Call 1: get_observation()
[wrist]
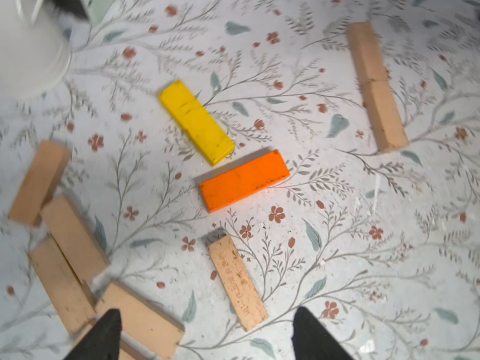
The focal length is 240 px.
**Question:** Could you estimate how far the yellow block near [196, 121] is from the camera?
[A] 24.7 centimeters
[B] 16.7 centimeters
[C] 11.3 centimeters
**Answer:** A

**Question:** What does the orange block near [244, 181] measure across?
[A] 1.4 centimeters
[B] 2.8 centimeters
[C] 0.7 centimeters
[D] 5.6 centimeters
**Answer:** B

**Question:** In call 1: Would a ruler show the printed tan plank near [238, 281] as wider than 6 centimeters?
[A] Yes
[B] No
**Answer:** B

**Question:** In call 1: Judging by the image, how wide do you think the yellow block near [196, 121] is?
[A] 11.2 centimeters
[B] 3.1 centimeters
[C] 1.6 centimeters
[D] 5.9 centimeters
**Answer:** B

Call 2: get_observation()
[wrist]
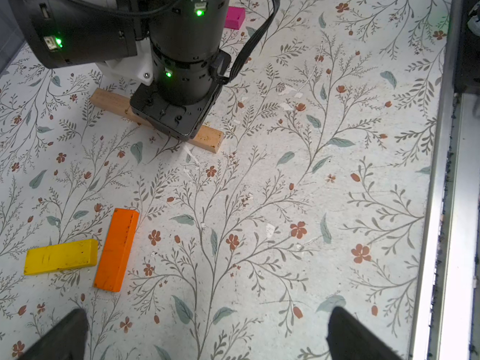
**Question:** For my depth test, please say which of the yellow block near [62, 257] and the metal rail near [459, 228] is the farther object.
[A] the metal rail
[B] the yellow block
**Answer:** B

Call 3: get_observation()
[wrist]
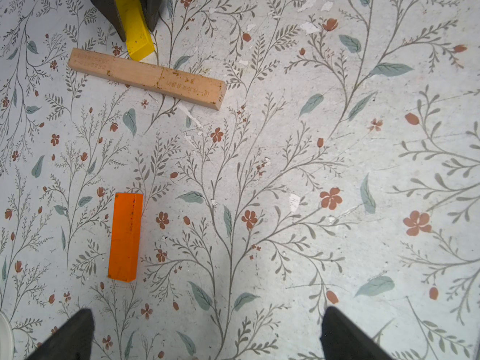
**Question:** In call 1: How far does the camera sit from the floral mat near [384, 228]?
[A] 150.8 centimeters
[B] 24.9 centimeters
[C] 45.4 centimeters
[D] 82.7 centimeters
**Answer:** B

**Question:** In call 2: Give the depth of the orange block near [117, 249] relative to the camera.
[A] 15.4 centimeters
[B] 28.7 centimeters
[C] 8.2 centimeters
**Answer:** B

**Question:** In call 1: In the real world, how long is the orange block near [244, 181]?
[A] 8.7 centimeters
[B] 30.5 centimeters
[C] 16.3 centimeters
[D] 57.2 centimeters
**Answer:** A

